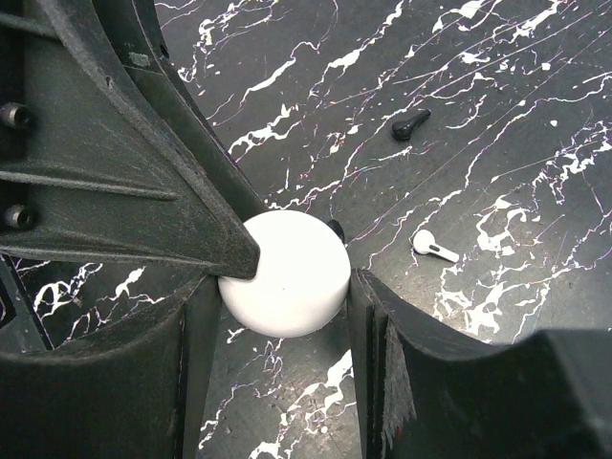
<question>Should a planner that only sees the left half of the picture be able to grasp the white earbud @ x=434, y=247?</question>
<answer>No</answer>
<question>If the black earbud @ x=411, y=124 were slid right in the camera's view with the gripper held still, would the two get closer?</question>
<answer>No</answer>
